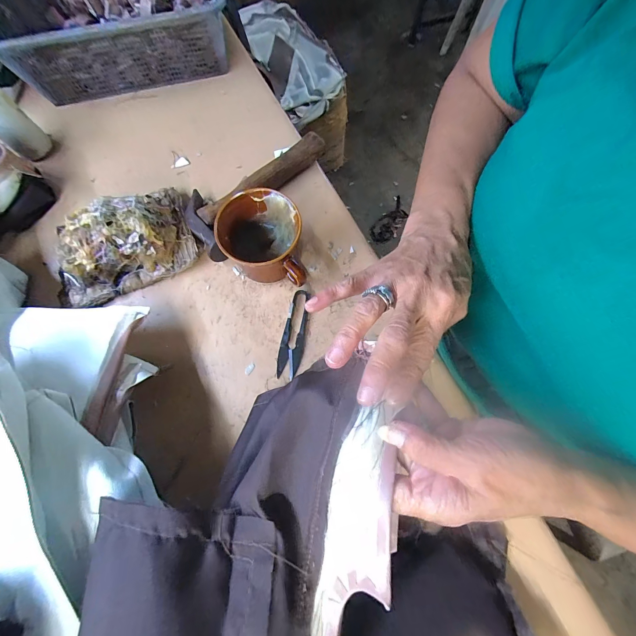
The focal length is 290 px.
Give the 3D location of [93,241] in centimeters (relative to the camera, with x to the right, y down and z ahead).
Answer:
(-23.3, -7.9, 30.5)

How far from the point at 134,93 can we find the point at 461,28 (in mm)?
1755

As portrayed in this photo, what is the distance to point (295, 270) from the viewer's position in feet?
1.01

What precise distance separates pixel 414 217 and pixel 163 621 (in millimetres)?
308

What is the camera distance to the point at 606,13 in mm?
159

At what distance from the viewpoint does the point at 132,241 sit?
316mm

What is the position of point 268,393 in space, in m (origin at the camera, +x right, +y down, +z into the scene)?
(-0.049, 0.076, 0.295)

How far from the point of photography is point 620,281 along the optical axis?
153 mm

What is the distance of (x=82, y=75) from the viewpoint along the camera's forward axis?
1.325ft

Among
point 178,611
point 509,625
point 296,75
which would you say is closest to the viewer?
point 178,611

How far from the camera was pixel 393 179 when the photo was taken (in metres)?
1.31

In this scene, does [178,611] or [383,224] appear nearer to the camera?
[178,611]

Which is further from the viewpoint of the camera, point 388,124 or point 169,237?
point 388,124

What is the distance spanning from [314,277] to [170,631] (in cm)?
30.3

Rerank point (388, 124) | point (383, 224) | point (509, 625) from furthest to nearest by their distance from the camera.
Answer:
point (388, 124), point (383, 224), point (509, 625)

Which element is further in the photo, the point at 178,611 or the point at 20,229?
the point at 20,229

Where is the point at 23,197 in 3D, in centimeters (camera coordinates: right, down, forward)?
(-36.0, -14.8, 35.9)

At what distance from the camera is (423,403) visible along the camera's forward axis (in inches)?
7.85

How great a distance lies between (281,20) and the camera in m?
0.96

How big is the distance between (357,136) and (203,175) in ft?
3.95

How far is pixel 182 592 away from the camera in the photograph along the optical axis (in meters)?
0.17

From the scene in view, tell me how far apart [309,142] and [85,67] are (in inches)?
12.79
